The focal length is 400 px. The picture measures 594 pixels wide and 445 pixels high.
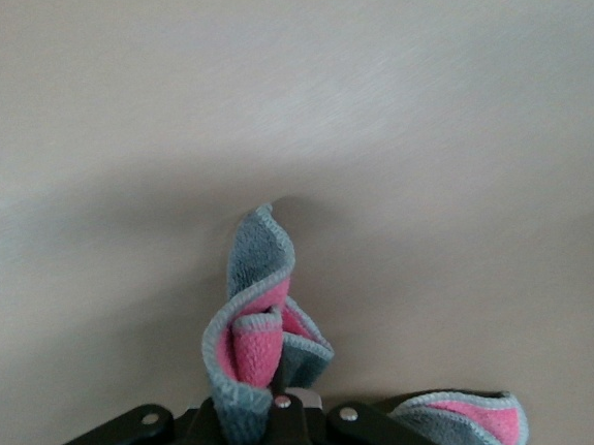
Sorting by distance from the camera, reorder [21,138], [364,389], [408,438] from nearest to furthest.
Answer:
[408,438] → [21,138] → [364,389]

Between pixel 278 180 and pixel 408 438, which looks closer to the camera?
pixel 408 438

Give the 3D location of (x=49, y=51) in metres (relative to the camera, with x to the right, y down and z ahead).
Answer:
(-0.103, -0.071, 0.162)

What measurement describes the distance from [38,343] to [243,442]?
13.1 cm

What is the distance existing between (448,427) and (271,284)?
116 millimetres

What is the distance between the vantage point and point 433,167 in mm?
182

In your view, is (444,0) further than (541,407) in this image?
No

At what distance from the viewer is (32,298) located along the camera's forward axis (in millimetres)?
178

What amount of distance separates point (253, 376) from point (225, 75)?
120mm

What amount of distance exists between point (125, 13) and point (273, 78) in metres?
0.066

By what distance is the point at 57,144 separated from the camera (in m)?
0.168

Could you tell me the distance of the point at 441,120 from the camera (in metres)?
0.178

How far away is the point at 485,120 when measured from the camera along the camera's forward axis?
0.180m

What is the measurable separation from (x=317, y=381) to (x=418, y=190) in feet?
0.339

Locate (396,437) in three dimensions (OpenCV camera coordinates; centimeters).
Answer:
(2.5, 5.4, 9.9)

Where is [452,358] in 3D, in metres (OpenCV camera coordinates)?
(0.077, 0.067, 0.197)

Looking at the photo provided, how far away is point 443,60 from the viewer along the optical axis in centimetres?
17.4

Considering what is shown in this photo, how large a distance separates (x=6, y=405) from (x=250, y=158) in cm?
16.4

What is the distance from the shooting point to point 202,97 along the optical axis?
169 mm

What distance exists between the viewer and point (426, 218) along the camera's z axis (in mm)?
185

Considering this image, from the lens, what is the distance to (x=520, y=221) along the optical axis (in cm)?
18.9

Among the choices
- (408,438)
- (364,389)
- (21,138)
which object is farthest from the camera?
(364,389)

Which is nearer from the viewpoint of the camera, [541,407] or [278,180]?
[278,180]
